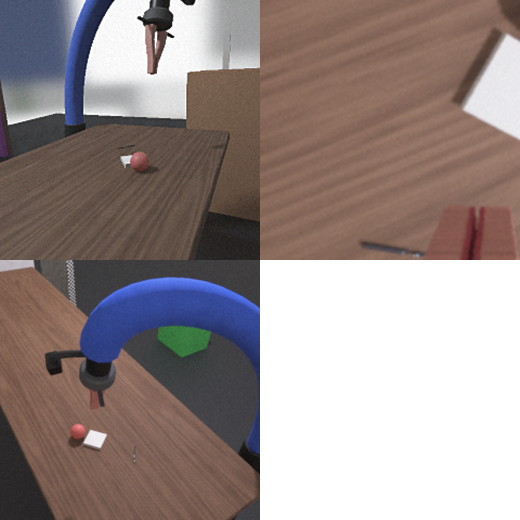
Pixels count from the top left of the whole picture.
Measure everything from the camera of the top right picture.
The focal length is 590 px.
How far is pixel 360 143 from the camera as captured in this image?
0.367 metres

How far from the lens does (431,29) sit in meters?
0.350

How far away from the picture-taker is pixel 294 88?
1.167ft

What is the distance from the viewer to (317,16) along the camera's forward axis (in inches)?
13.59
